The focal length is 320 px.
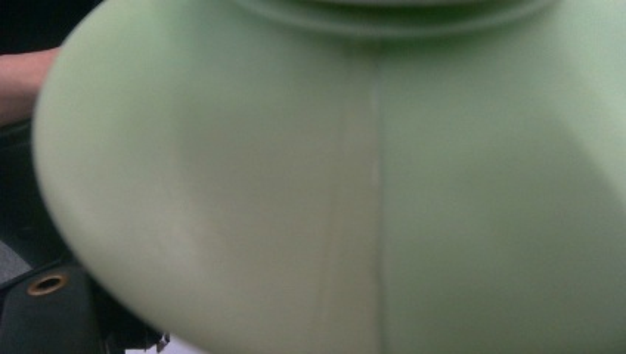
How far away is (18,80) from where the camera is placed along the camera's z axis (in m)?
0.247
